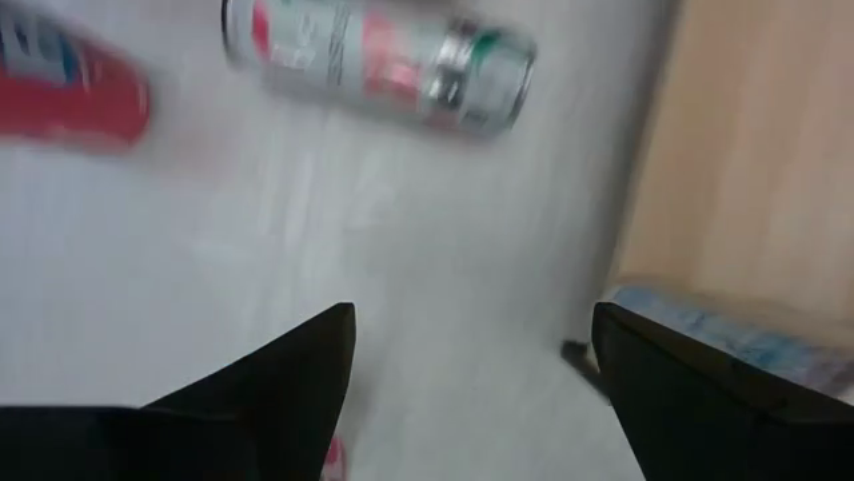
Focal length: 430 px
Starting above the slim can at (72, 88), does the gripper need to move right in the image to reach the silver can at (434, 67)?
yes
Shove the slim can at (72, 88) toward the silver can at (434, 67): does it go left or right in this picture?
right
